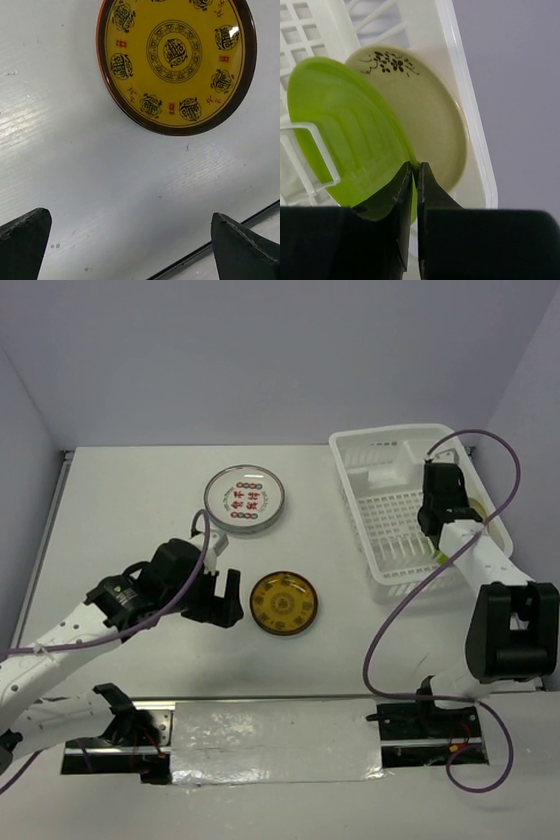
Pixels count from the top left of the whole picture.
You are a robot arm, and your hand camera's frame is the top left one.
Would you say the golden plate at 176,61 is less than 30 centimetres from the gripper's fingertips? Yes
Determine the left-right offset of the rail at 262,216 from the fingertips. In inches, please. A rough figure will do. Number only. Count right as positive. 6
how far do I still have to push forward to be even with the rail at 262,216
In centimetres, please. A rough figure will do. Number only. 11
